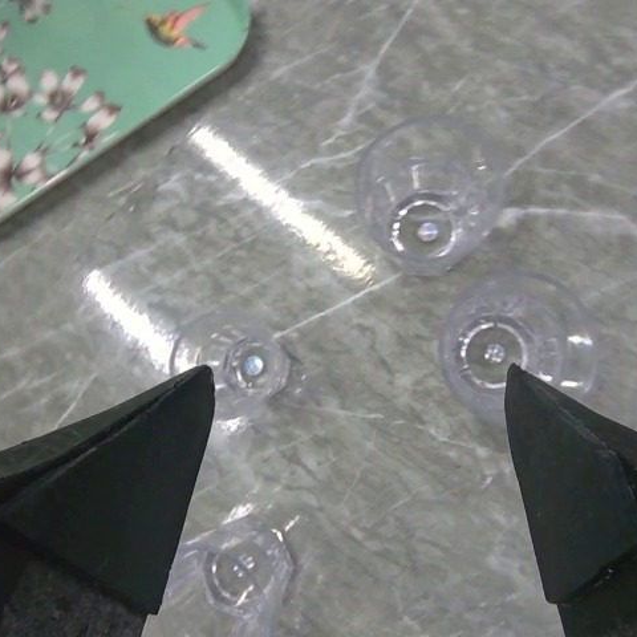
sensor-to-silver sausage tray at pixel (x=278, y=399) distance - Not in the image.
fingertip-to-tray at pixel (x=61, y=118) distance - 392 mm.
